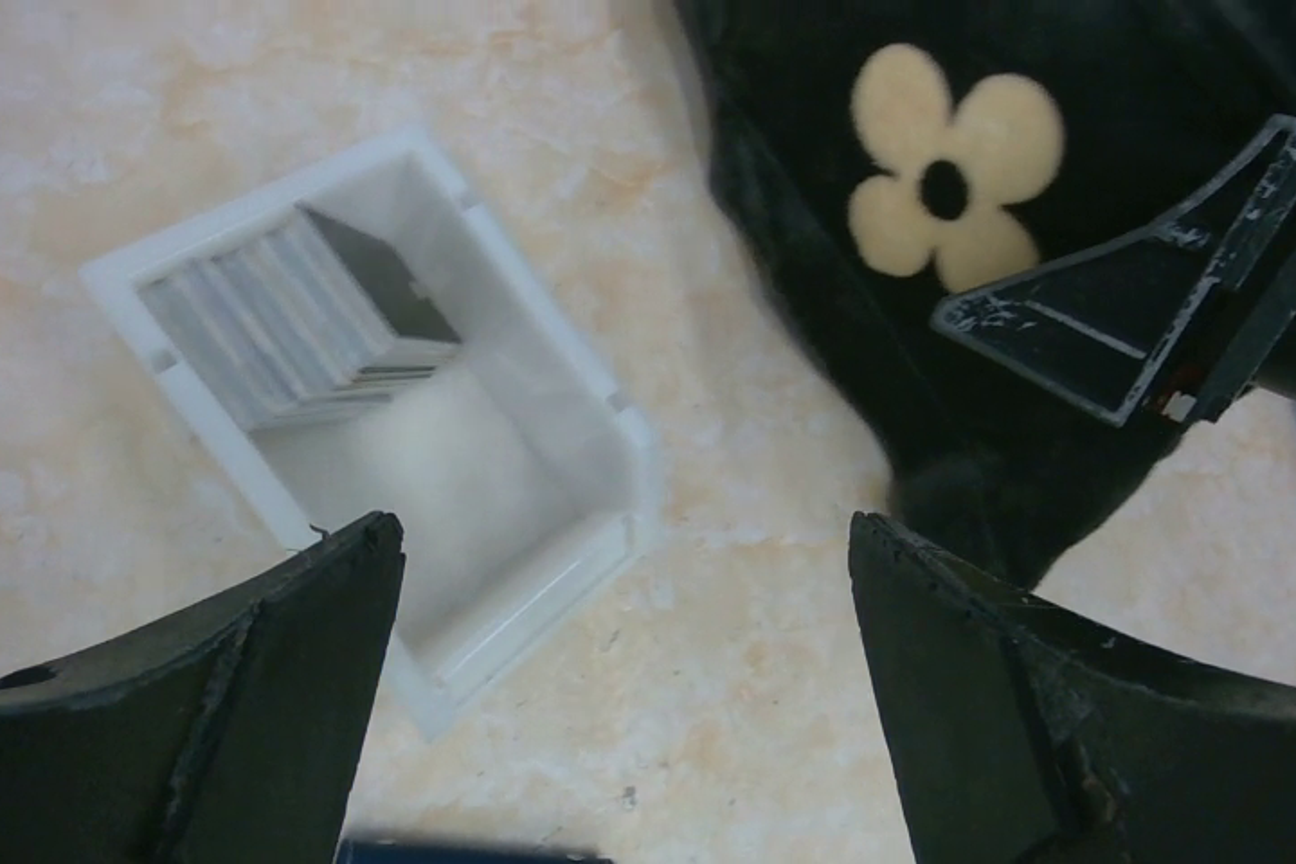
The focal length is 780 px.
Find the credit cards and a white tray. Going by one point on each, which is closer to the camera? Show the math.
Credit cards: at (297, 314), depth: about 24.3 cm
White tray: at (558, 612), depth: about 29.3 cm
Depths: 24.3 < 29.3
Answer: credit cards
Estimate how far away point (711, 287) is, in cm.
40.3
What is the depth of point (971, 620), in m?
0.097
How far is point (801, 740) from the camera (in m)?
0.361
